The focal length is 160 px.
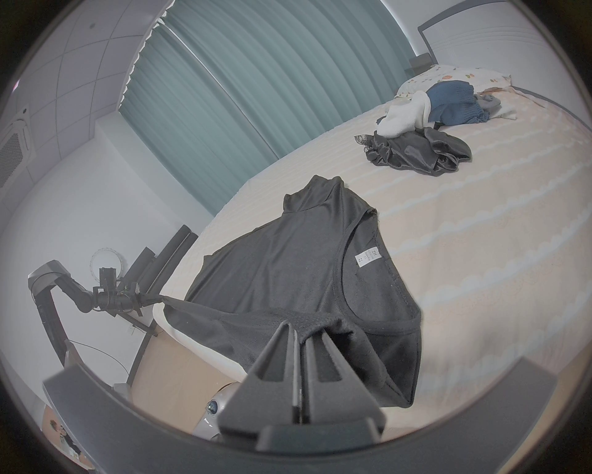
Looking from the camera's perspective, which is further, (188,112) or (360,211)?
(188,112)

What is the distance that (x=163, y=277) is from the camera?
68.39 inches

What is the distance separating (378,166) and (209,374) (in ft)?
4.25

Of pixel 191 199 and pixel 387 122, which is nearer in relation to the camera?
pixel 387 122

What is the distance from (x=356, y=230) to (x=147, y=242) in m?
2.63

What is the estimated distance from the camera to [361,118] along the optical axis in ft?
2.79

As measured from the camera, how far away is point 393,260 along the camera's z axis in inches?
7.01

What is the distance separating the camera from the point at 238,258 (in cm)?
42.1

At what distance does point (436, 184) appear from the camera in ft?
0.67

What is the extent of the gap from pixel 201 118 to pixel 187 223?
61.26 inches

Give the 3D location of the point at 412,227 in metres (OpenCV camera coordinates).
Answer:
(0.160, -0.012, 0.190)

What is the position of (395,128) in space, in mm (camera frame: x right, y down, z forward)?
(240, -259, 303)

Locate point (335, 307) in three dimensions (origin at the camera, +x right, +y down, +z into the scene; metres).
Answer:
(0.046, 0.083, 0.176)

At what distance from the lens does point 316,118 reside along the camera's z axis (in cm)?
129.0

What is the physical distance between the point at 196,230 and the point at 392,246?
2779 millimetres

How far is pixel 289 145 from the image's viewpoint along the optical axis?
1537 millimetres

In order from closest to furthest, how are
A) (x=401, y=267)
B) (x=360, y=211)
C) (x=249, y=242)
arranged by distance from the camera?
(x=401, y=267)
(x=360, y=211)
(x=249, y=242)

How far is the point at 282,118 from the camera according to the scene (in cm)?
134.2

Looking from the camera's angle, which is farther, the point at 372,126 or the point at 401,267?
the point at 372,126

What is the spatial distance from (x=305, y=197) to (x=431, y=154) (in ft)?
1.00

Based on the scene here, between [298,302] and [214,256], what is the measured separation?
1.490 feet

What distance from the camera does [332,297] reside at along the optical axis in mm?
188

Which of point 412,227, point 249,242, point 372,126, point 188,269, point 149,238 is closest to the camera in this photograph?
point 412,227
